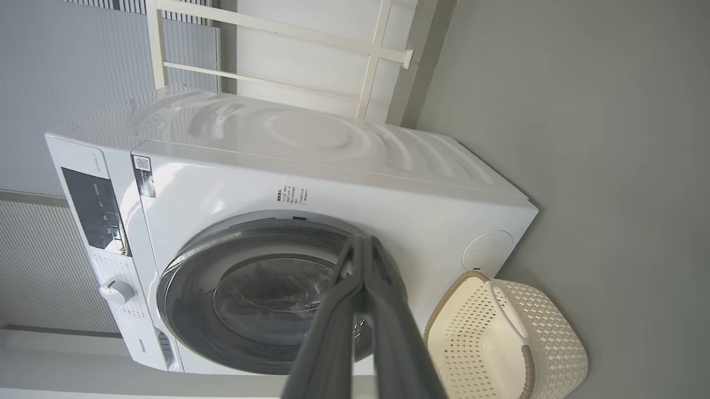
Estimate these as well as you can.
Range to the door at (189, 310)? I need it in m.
about 0.487 meters
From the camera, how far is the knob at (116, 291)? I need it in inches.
about 18.6 inches
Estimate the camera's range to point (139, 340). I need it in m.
about 0.580 meters
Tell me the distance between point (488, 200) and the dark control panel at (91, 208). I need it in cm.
about 64.2 centimeters
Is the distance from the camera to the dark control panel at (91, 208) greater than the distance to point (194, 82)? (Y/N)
N
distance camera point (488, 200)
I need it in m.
about 0.474 meters
